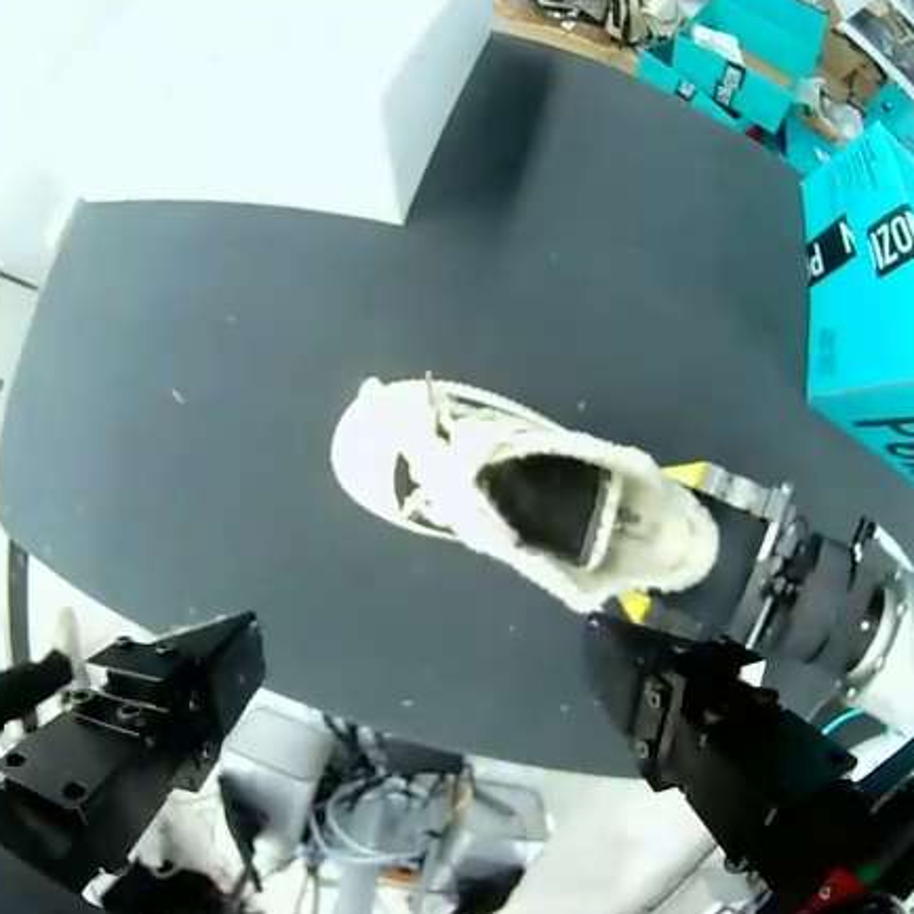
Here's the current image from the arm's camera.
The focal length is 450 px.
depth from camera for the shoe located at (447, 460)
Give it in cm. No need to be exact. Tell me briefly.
From the lens, the shoe located at (447, 460) is about 23 cm away.
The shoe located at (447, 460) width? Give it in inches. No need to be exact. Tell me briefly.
The real width of the shoe located at (447, 460) is roughly 3 in.
